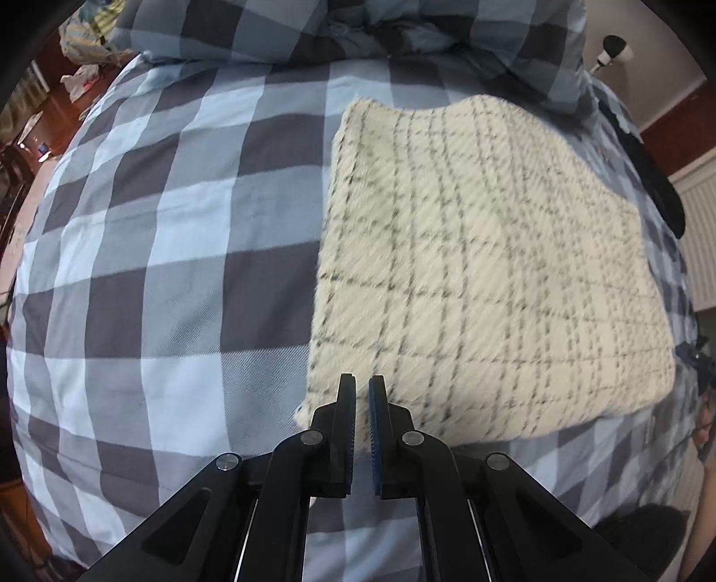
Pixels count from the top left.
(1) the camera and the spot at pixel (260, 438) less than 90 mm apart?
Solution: nope
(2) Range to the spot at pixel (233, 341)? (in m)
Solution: 0.174 m
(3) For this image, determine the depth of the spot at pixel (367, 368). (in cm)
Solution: 14.5 cm
